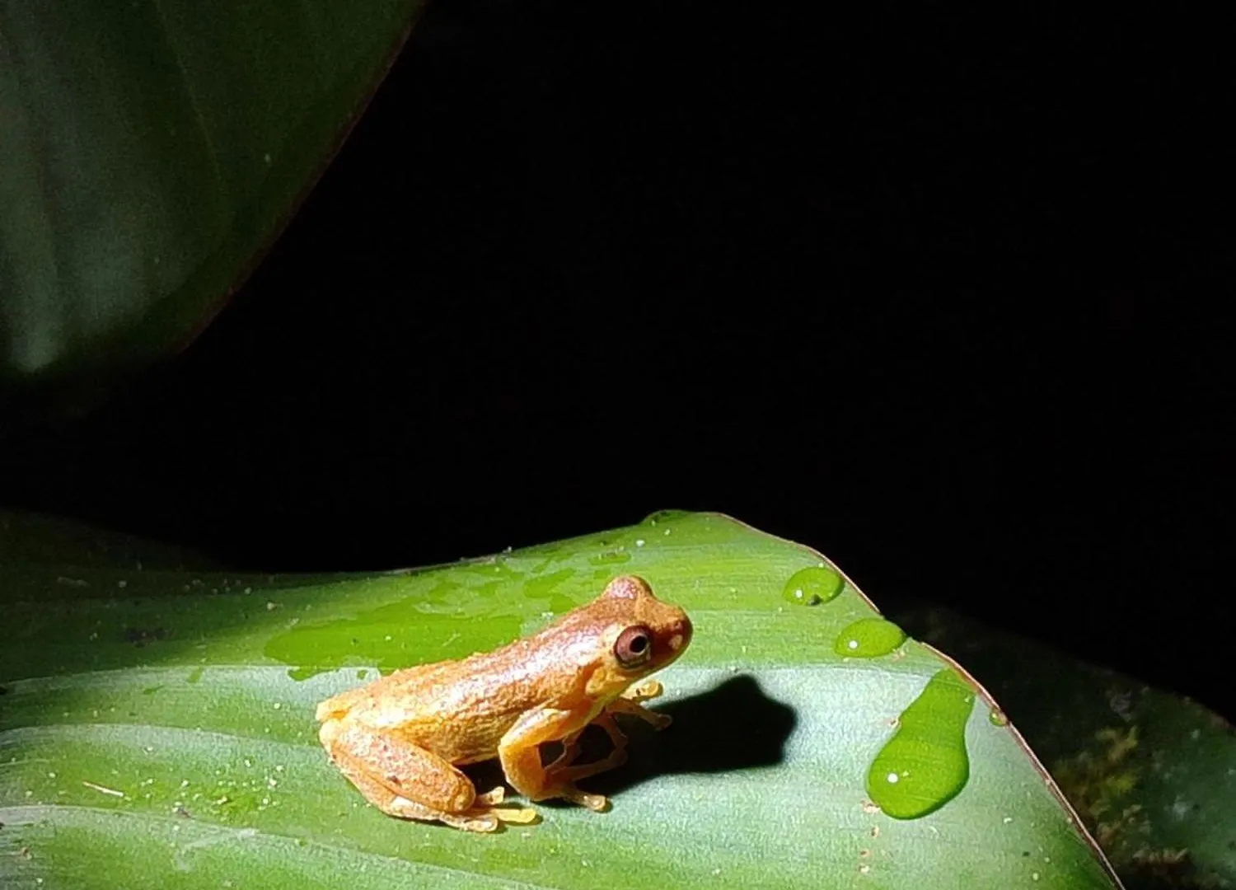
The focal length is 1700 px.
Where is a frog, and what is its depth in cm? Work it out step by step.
Pixel: (509, 712)
Opposite edges: (350, 779), (691, 634)
Span in the image = sqrt((691 - 350)^2 + (779 - 634)^2) = 371 px
True span ≈ 2.5 cm
Distance from the camera = focal length * true span / span in the image = 1700 * 2.5 / 371 = 11.5 cm
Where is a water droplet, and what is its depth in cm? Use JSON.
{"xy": [924, 751], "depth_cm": 10.3}
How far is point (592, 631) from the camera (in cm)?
11.5
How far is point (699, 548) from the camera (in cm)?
12.3
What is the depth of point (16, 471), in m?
0.15
